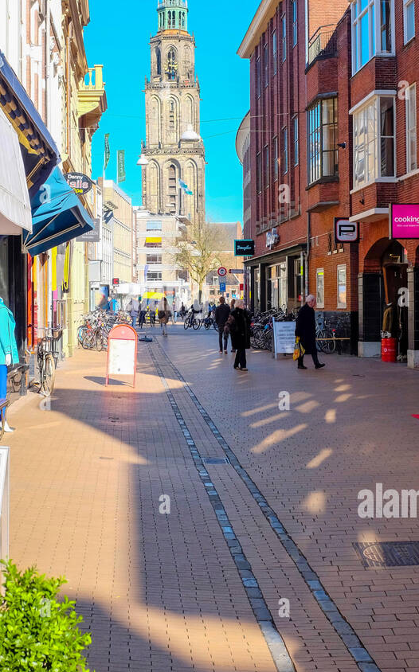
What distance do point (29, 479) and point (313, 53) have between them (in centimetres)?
2872

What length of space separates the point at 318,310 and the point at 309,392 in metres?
15.8

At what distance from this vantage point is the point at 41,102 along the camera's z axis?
22.5 m

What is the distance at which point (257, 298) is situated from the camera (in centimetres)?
5283

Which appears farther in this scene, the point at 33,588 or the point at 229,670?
the point at 229,670

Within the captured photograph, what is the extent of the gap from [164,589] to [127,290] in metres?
60.7

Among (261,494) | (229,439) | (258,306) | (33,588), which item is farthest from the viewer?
(258,306)

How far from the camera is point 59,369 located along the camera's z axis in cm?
2381

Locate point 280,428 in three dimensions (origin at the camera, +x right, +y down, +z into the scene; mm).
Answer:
(1029, 1345, 12951)

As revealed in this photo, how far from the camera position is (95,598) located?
5695 millimetres

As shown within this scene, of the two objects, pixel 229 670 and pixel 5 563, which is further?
pixel 229 670

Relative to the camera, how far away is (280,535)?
24.3 feet

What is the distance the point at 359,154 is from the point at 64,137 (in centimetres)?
987

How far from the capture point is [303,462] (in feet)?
34.1

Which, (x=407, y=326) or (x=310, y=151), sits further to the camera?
(x=310, y=151)

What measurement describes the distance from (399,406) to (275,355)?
40.2 feet

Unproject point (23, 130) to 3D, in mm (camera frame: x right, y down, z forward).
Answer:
(-3081, -3411, 14597)

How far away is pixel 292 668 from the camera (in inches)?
188

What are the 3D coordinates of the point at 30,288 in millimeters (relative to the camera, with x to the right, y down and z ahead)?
(-4206, -1114, 20738)

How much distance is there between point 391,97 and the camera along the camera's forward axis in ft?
82.2

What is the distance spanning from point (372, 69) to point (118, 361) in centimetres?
1206

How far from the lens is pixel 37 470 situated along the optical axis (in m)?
9.69

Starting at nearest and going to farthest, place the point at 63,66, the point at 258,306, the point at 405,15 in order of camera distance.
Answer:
1. the point at 405,15
2. the point at 63,66
3. the point at 258,306
